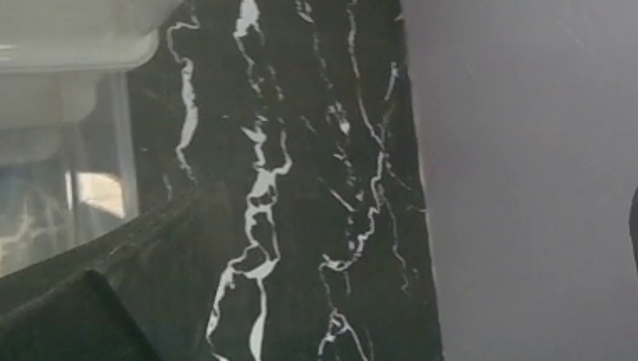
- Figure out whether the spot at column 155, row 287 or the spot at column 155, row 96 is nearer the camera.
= spot at column 155, row 287
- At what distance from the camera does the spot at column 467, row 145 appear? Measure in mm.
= 419
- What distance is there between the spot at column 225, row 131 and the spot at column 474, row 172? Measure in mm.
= 140
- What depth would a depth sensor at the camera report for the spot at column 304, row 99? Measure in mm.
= 425
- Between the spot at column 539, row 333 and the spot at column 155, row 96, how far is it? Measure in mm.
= 230
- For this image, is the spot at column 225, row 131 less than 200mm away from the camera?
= no
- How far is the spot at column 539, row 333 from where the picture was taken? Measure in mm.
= 371
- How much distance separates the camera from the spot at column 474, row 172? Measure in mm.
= 413
